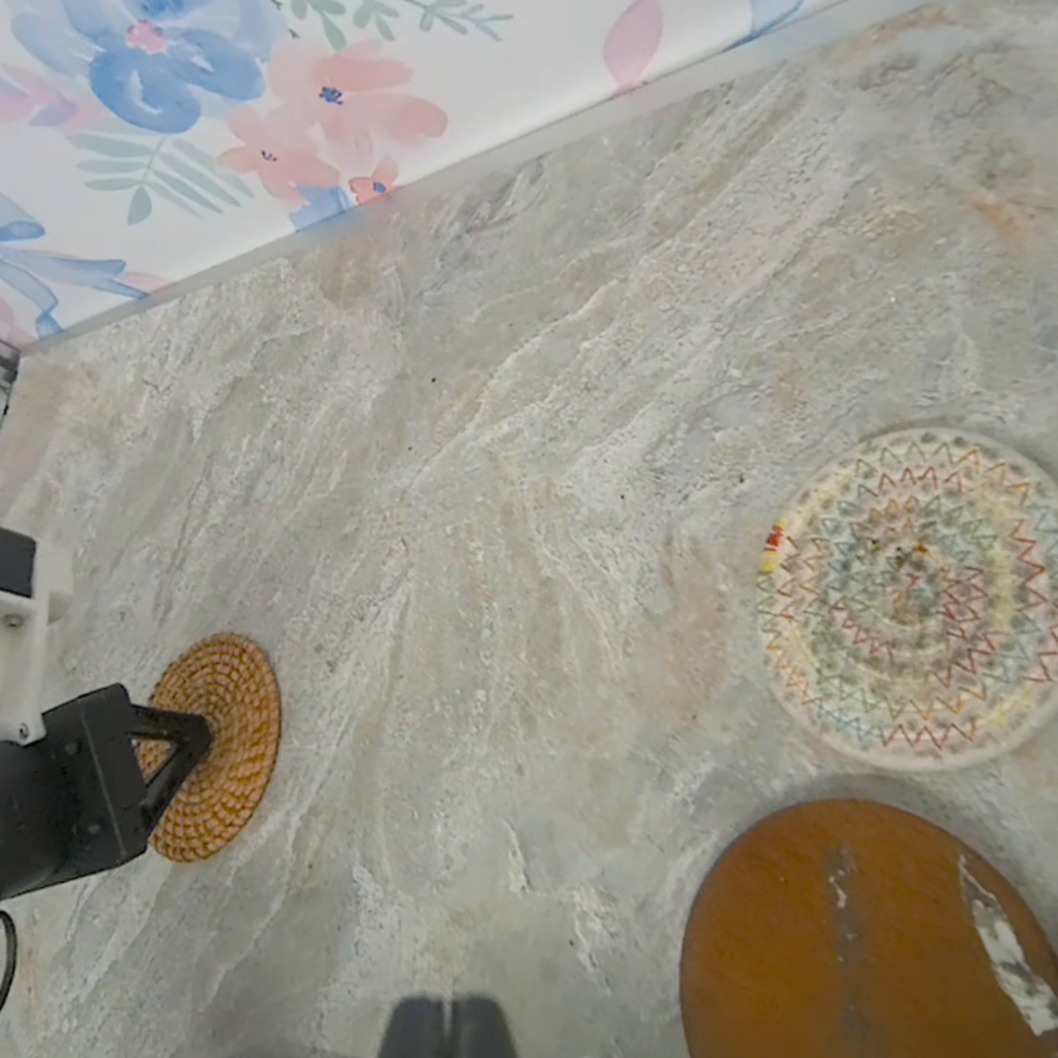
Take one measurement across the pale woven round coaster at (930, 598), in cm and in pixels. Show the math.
Actual span ≈ 10.6 cm
Opposite edges: (896, 429), (960, 767)
Span in pixels = √((960 − 896)² + (767 − 429)²) = 344 px
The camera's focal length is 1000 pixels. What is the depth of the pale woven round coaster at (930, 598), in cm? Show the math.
Distance from the camera = focal length × actual span ÷ span in pixels = 1000 × 10.6 ÷ 344 = 30.8 cm
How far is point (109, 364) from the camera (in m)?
0.72
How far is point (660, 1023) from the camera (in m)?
0.33
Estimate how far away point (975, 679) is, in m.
0.31
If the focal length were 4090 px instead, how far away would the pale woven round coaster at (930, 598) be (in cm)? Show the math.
Distance from the camera = focal length × actual span ÷ span in pixels = 4090 × 10.6 ÷ 344 = 126.0 cm
